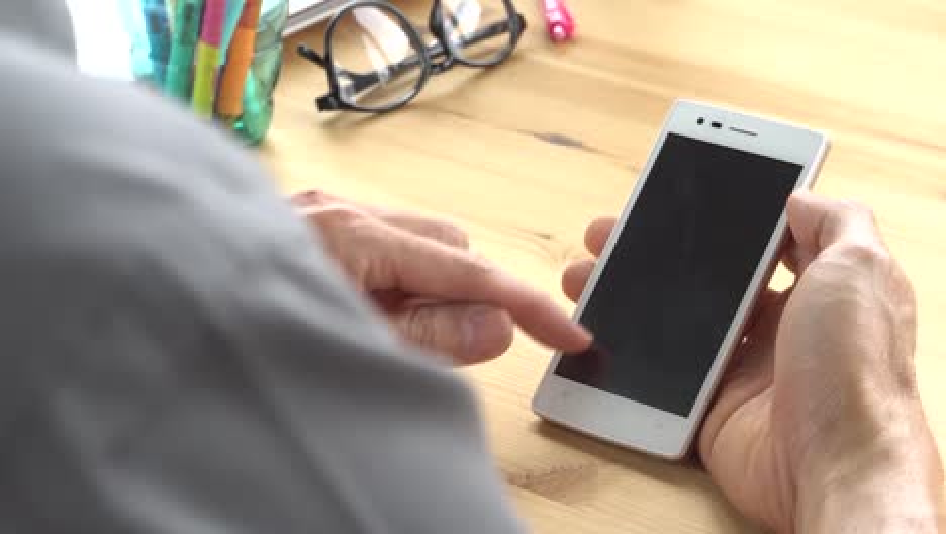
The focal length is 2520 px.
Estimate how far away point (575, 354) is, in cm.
89.2
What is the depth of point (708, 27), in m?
1.114
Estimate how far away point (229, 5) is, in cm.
96.6
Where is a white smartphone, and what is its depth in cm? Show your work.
Location: (682, 276)
Edges: (601, 437), (759, 118)
Span in the image = √((759 - 601)² + (437 - 118)²) = 356 px
Actual span ≈ 12.8 cm
Distance = focal length × actual span / span in the image = 2520 × 12.8 / 356 = 90.6 cm
